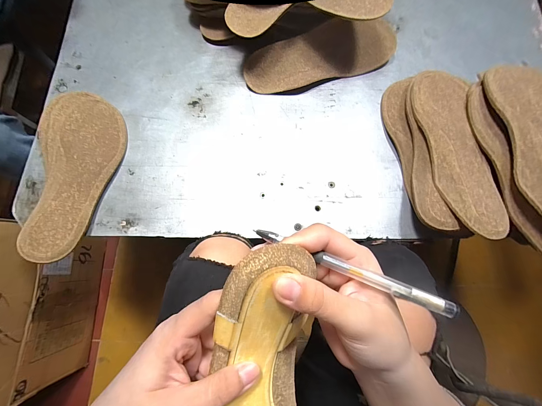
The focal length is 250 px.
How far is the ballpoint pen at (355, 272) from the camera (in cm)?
16.1
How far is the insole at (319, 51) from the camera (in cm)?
40.5
